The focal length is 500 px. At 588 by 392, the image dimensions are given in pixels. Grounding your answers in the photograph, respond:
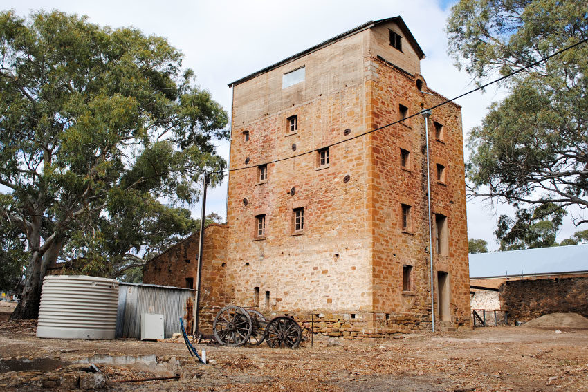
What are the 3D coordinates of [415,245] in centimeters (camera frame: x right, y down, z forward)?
(464, 188, 1914)

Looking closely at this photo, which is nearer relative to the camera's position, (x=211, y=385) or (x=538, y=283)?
(x=211, y=385)

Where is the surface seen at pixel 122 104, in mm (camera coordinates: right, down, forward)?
(-7254, -3869, 21203)

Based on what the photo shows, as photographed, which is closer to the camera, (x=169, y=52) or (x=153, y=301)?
(x=153, y=301)

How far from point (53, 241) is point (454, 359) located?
60.8 feet

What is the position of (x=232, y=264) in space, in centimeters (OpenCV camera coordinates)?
(-269, 301, 2197)

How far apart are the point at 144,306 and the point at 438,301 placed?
1150 cm

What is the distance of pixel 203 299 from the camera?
68.9 feet

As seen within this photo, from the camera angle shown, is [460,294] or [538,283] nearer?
[460,294]

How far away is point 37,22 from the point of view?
22.4m

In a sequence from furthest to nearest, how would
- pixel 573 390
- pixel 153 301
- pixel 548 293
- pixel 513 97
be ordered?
pixel 548 293 → pixel 513 97 → pixel 153 301 → pixel 573 390

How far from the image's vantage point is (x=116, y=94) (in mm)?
21875

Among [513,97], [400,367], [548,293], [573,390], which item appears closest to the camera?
[573,390]

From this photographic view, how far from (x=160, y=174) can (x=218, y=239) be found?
4187 mm

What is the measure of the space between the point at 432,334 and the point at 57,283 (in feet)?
41.9

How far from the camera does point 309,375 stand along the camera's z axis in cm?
912

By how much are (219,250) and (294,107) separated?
7.05 m

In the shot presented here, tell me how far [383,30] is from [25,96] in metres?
16.5

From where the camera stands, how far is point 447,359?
37.7 feet

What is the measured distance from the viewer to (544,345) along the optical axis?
13.9 metres

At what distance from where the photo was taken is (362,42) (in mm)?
19281

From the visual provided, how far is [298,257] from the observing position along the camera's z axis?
19312 mm

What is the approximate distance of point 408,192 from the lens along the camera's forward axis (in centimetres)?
1944
